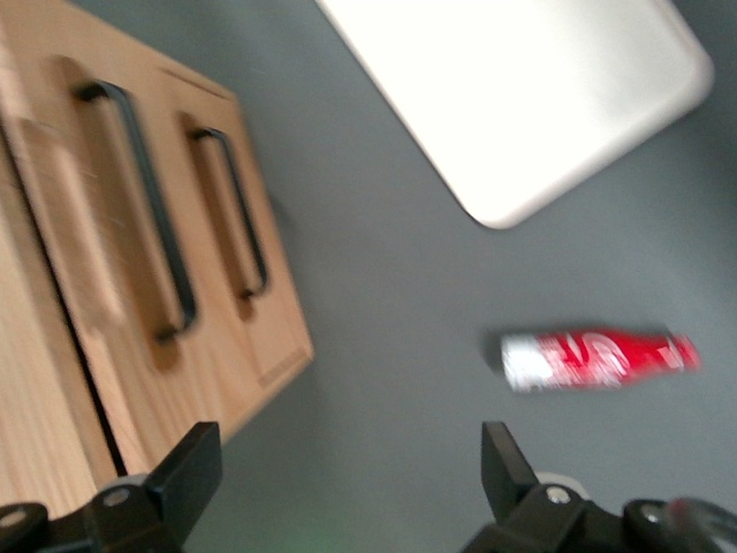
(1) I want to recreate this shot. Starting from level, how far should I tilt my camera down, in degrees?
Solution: 75
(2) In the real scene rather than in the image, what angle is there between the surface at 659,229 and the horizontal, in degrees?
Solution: 0
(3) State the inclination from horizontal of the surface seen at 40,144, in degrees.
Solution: 78
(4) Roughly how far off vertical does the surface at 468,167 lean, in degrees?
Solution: 89
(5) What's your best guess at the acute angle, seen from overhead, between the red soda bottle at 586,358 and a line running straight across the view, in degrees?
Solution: 5
